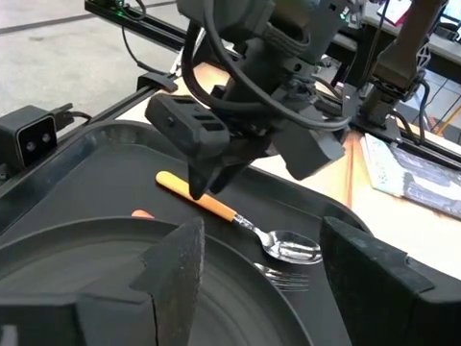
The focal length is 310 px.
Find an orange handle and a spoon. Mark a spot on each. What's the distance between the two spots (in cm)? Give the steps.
Orange handle: pixel (167, 179), depth ≈ 33.9 cm
Spoon: pixel (291, 248), depth ≈ 32.3 cm
Offset in the image plane ≈ 14.9 cm
Depth offset = 33.9 − 32.3 = 1.6 cm
Total distance = √(offset in the image plane² + depth offset²) = √(14.9² + 1.6²) = 15.0 cm
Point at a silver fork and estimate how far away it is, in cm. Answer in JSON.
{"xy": [289, 282], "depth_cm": 29.6}
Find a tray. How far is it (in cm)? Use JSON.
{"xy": [90, 182], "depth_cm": 31.3}
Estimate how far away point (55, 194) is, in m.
0.289
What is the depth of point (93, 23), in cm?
263.8
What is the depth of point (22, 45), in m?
2.040
